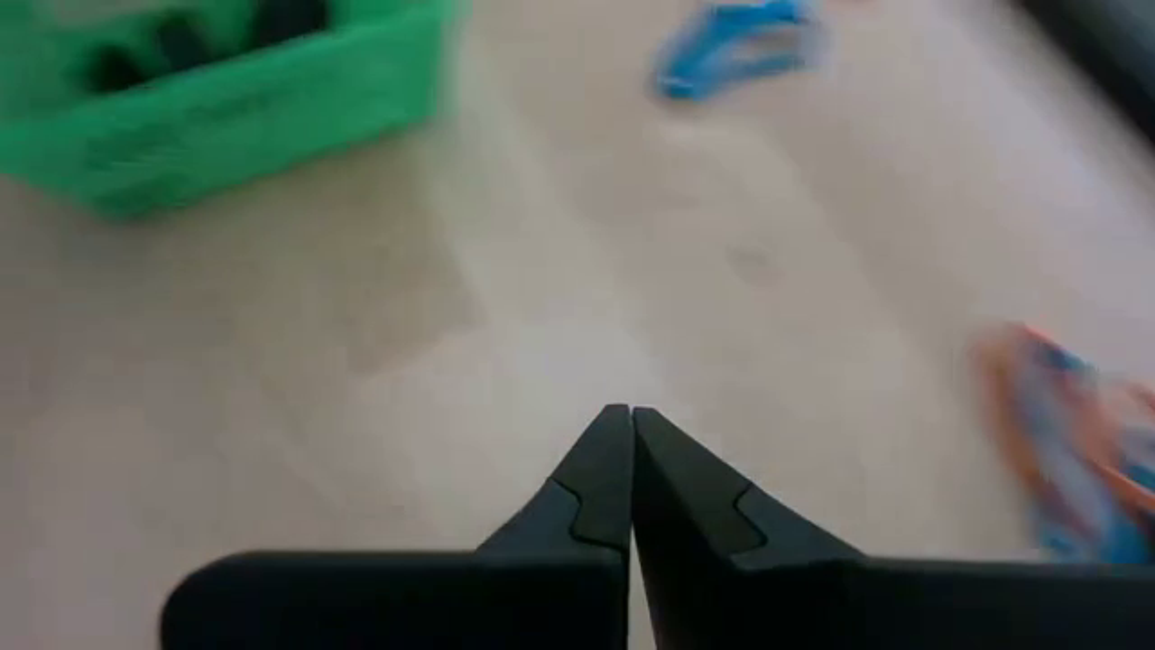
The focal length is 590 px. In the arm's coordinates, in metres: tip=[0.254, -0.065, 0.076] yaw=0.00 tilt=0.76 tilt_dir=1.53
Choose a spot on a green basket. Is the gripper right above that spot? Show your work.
Green basket: pixel (130, 152)
Where the gripper would land: (603, 488)
Offset right in the image ≈ -0.147 m
Offset up in the image ≈ 0.091 m
Image right, in the arm's axes = (cos(yaw), sin(yaw)) = (cos(0.00), sin(0.00)) = (1.000, 0.000)
Image up, in the arm's axes = (-sin(yaw), cos(yaw)) = (0.000, 1.000)
Move = offset right × image right + offset up × image up = -0.147 × (1.000, 0.000) + 0.091 × (0.000, 1.000) = (-0.147, 0.091) m
Goal = tip + move = (0.254, -0.065) + (-0.147, 0.091) = (0.107, 0.026) m
Length of the move = √((-0.147)² + 0.091²) = 0.173 m
Lined up (within 0.02 m)? 0.173 ≥ 0.02, so no
